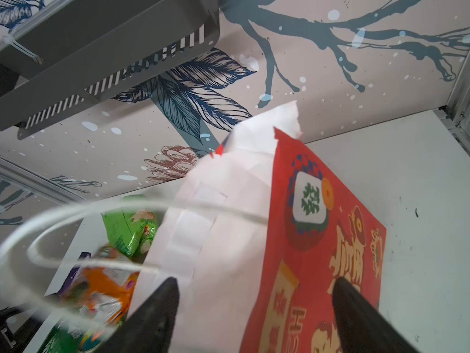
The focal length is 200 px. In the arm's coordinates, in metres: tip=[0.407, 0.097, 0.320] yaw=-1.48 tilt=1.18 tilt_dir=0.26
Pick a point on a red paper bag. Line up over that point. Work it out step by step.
Red paper bag: pixel (324, 223)
Where the gripper would land: (325, 326)
Gap right in the picture ≈ 0.037 m
Gap up in the picture ≈ 0.045 m
Picture right, in the arm's axes = (cos(yaw), sin(yaw)) = (cos(-1.48), sin(-1.48)) = (0.091, -0.996)
Picture up, in the arm's axes = (-sin(yaw), cos(yaw)) = (0.996, 0.091)
Move = gap right × picture right + gap up × picture up = 0.037 × (0.091, -0.996) + 0.045 × (0.996, 0.091) = (0.048, -0.033) m
Goal = tip + move = (0.407, 0.097) + (0.048, -0.033) = (0.455, 0.064) m
Distance to move = √(0.048² + (-0.033)²) = 0.058 m
Already lined up (within 0.02 m)? 0.058 ≥ 0.02, so no
